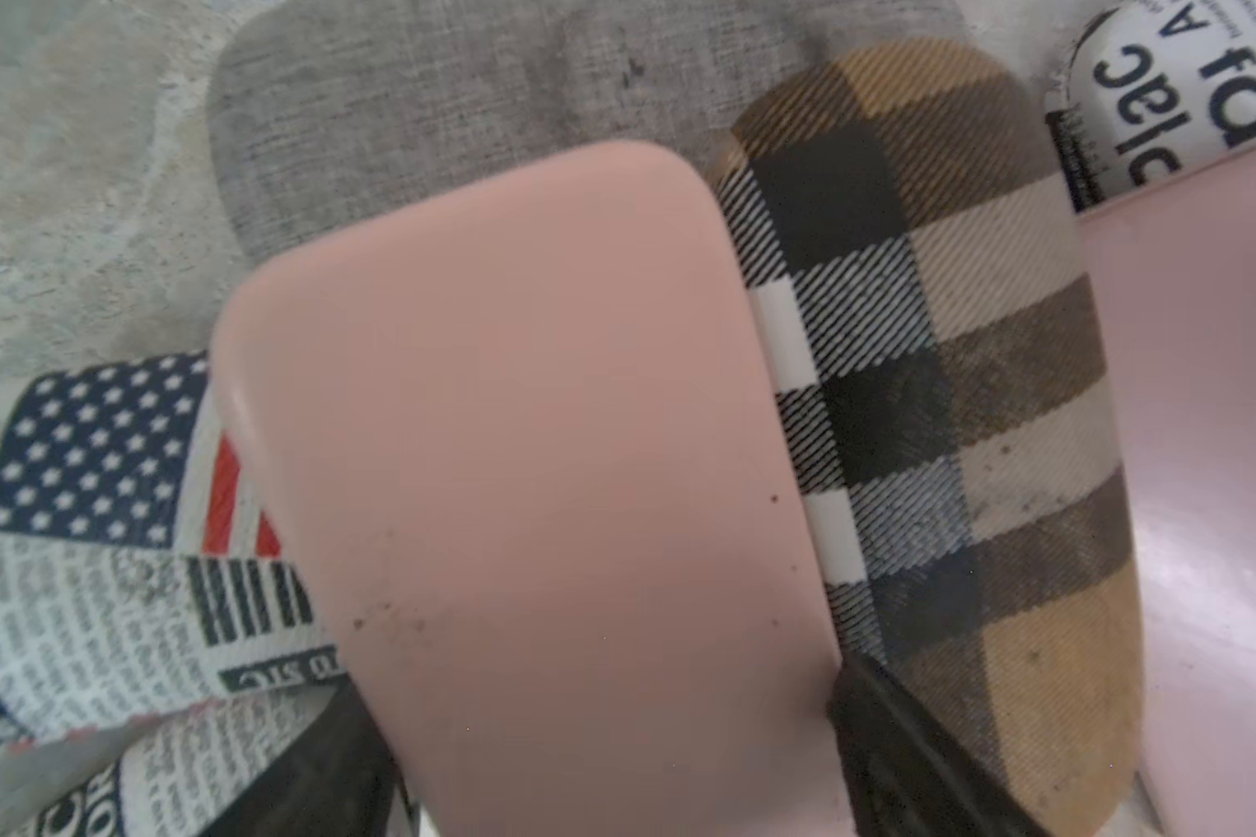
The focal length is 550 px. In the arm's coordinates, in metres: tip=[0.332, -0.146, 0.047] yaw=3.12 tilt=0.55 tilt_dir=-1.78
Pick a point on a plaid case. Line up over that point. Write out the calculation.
Plaid case: at (886, 180)
Spot straight below the gripper: (597, 605)
Error right in the image ≈ 0.037 m
Error up in the image ≈ 0.075 m
Image right, in the arm's axes = (cos(yaw), sin(yaw)) = (cos(3.12), sin(3.12)) = (-1.000, 0.022)
Image up, in the arm's axes = (-sin(yaw), cos(yaw)) = (-0.022, -1.000)
Move = error right · image right + error up · image up = 0.037 · (-1.000, 0.022) + 0.075 · (-0.022, -1.000) = (-0.039, -0.074) m
Target = tip + move = (0.332, -0.146) + (-0.039, -0.074) = (0.293, -0.220) m
Length of the move = √((-0.039)² + (-0.074)²) = 0.084 m
Already lined up (within 0.02 m)? 0.084 ≥ 0.02, so no
